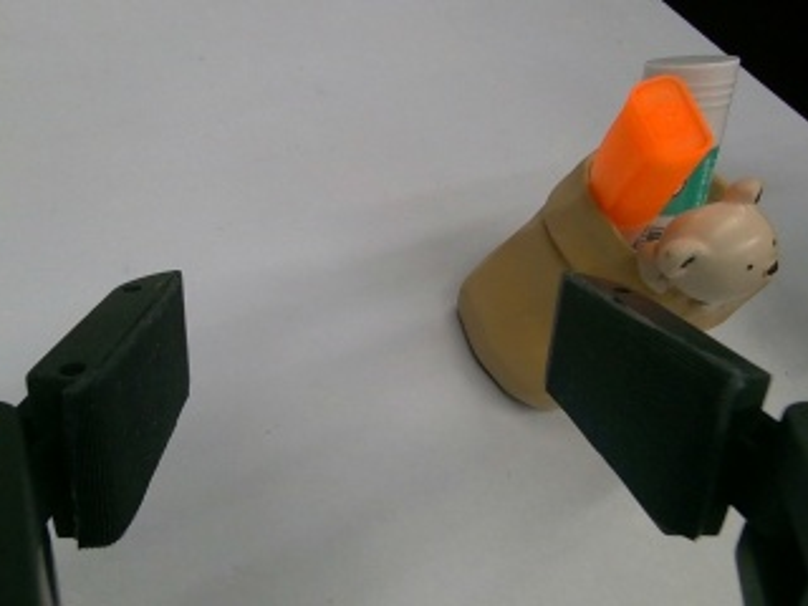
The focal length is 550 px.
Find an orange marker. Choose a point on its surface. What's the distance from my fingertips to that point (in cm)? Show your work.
Where the fingertips would meet: pixel (382, 313), depth ≈ 11.2 cm
Orange marker: pixel (650, 152), depth ≈ 13.6 cm
Ahead = object depth − fingertip depth = 13.6 − 11.2 = 2.4 cm
Right of the fingertips ≈ 6.9 cm
Down from the fingertips ≈ -4.0 cm
Total distance = √(ahead² + right² + down²) = √(2.4² + 6.9² + (-4.0)²) = 8.3 cm
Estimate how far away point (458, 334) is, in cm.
22.7
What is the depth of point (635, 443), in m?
0.087
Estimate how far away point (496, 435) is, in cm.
20.5
